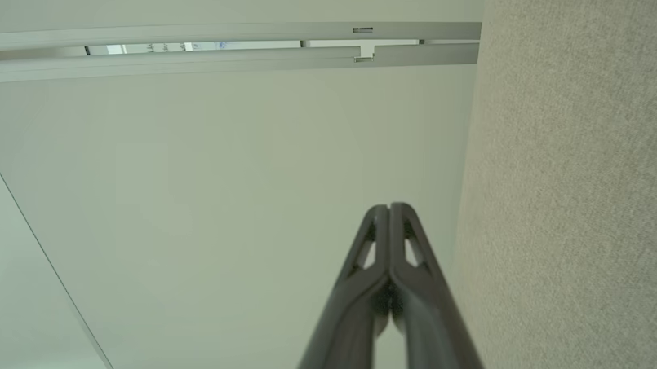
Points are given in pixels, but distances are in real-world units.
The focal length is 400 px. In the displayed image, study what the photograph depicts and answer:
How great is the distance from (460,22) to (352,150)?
12.50 inches

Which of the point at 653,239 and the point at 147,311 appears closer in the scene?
the point at 653,239

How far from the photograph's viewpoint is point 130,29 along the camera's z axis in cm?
72.7

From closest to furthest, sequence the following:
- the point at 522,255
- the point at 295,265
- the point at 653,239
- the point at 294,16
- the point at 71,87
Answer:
the point at 653,239
the point at 522,255
the point at 294,16
the point at 71,87
the point at 295,265

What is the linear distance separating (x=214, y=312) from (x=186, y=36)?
0.702m

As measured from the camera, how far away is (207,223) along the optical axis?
943 mm

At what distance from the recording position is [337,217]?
3.018 ft

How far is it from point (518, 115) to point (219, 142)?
2.149ft

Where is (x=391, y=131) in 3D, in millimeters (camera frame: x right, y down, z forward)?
(127, -107, 803)

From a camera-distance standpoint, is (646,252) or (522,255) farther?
(522,255)

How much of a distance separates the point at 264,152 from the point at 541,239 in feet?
2.142

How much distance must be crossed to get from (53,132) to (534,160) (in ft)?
2.947

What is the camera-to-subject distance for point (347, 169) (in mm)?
855

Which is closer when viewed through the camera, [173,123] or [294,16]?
[294,16]

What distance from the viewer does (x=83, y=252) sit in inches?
39.63

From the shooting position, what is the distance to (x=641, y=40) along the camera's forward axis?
6.33 inches

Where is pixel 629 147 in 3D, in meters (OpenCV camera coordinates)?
(0.141, -0.017, 0.172)

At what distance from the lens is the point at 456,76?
0.738m

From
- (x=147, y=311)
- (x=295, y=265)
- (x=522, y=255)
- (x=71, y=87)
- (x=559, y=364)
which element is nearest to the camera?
(x=559, y=364)

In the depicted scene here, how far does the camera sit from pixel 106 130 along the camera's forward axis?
0.837 m

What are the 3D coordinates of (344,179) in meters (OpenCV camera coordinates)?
(0.036, -0.010, 0.868)

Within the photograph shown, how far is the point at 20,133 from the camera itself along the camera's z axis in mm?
850

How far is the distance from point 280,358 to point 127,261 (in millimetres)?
498
